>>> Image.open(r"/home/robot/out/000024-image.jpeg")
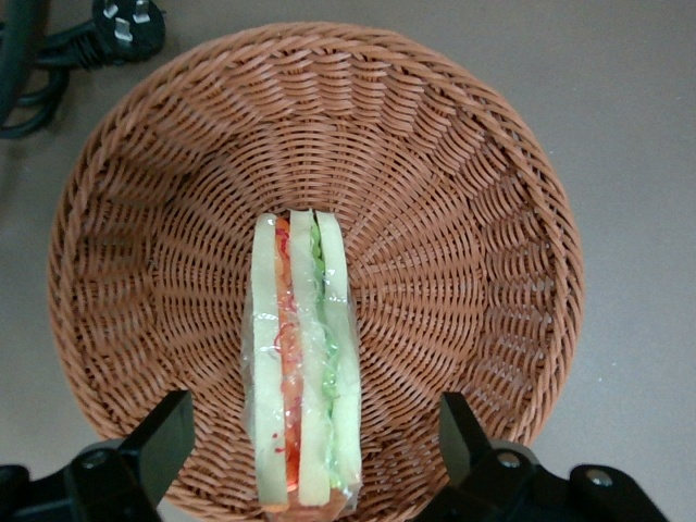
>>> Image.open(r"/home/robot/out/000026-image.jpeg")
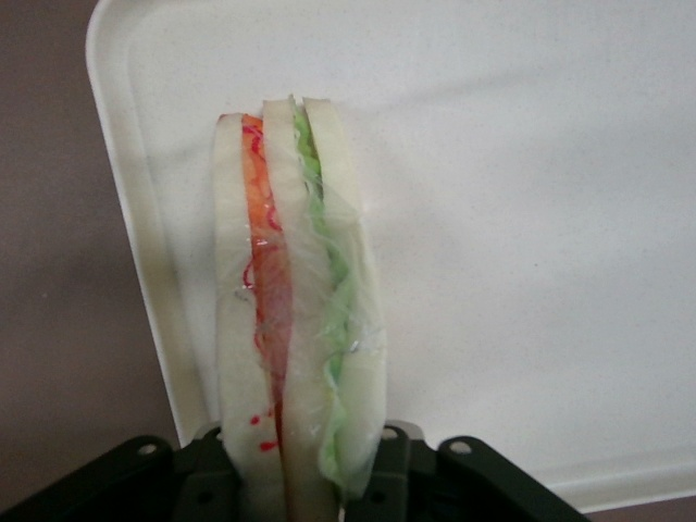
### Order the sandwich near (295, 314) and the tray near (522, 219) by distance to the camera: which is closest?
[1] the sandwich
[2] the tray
1

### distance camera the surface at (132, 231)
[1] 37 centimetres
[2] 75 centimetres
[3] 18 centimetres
3

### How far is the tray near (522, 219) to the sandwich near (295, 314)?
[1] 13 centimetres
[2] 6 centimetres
1

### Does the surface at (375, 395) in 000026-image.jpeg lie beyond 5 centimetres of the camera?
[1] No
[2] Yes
2

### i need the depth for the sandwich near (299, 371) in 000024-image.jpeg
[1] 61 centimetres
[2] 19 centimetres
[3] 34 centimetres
2

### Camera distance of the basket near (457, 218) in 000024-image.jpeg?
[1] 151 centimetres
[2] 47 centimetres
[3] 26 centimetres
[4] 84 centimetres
3

